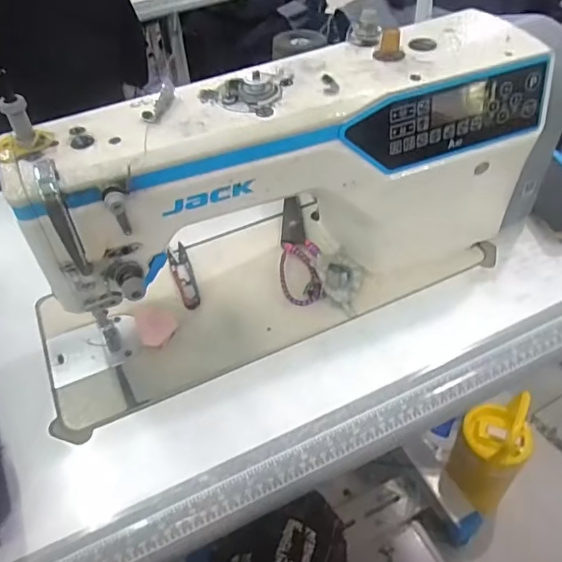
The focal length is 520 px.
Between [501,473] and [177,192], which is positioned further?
[501,473]

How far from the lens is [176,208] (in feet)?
1.278

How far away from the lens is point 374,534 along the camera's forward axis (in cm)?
101.8

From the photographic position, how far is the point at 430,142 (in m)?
0.438

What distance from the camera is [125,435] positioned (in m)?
0.443

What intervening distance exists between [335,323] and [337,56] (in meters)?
0.248

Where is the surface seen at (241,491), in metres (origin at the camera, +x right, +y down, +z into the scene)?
(-0.032, 0.168, 0.422)

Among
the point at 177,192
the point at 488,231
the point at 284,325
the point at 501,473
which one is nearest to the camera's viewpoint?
the point at 177,192

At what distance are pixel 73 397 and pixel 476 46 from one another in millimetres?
469

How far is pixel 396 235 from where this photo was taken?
0.513 metres

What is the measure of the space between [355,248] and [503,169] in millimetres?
161

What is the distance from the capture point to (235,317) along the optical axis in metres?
0.529

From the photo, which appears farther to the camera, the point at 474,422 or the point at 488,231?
the point at 474,422

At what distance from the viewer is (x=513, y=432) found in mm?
878

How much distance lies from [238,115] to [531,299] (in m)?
0.346

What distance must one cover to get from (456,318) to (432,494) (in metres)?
0.623

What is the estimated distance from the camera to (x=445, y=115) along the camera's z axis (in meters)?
0.428

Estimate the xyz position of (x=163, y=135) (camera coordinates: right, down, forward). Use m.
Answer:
(-0.084, -0.104, 0.365)

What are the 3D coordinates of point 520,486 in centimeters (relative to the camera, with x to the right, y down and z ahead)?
(48.6, 41.8, 110.3)

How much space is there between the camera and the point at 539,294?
531 millimetres

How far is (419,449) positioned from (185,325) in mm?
723

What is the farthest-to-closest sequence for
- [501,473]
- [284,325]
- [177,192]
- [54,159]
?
1. [501,473]
2. [284,325]
3. [177,192]
4. [54,159]

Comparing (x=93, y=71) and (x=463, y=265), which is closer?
(x=463, y=265)
